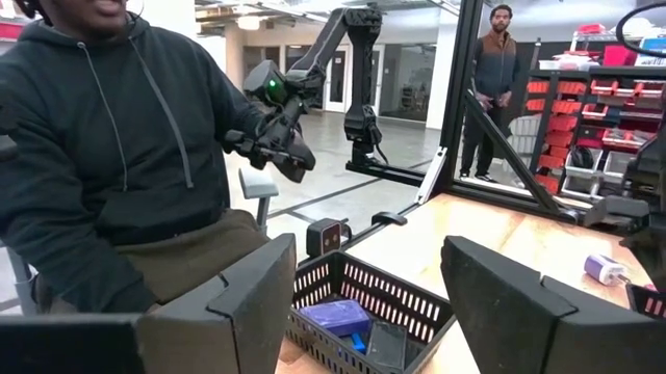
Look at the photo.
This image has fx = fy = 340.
Input: Teleop question: on the wrist feed, do I drive up or down to aim at the tray seen at (x=334, y=278)? Tell me briefly.
Output: Move down in the image.
Input: How much lateral travel brings the tool tip in line with the tray seen at (x=334, y=278)? Tell me briefly.
Output: Roughly 0.010 m left for the tray seen at (x=334, y=278).
Input: How much reach is still needed along the approach axis to get level with the tray seen at (x=334, y=278)? Tell me briefly.
Output: About 0.231 m, forward only.
